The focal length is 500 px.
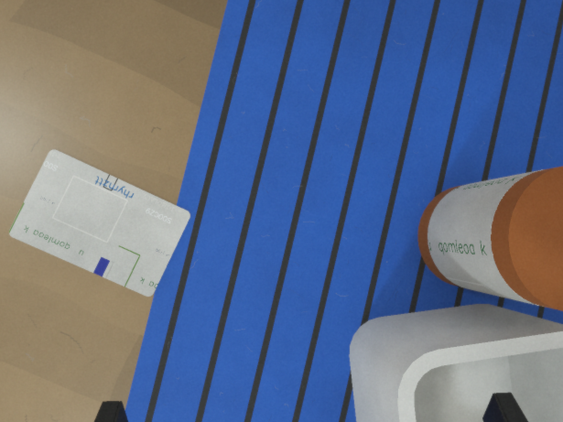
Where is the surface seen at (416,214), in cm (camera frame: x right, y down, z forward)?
(8.3, 0.2, 30.5)

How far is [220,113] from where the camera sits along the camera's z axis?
29.4 centimetres

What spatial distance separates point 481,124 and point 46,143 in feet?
0.854

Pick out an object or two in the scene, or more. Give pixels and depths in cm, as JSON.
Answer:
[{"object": "card", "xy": [100, 223], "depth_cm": 28.2}, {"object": "bottle", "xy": [527, 237], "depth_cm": 20.2}, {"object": "bin", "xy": [462, 392], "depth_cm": 30.1}]

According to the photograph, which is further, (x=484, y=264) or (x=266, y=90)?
(x=266, y=90)

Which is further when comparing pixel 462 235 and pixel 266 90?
pixel 266 90

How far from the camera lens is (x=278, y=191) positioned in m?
0.296

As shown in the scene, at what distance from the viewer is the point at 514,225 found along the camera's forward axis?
206mm

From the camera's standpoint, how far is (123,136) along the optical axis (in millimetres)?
287

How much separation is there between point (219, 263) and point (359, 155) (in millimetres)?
106

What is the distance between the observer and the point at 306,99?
0.984ft

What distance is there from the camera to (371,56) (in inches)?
12.05

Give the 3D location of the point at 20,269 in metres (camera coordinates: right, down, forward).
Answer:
(-0.145, 0.033, 0.277)

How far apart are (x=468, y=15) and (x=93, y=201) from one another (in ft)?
0.837

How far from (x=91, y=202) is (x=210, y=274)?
7.8 centimetres

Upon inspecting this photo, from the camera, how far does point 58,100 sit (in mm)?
283

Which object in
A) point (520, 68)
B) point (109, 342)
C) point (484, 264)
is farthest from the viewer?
point (520, 68)

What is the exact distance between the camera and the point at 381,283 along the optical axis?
0.301 metres
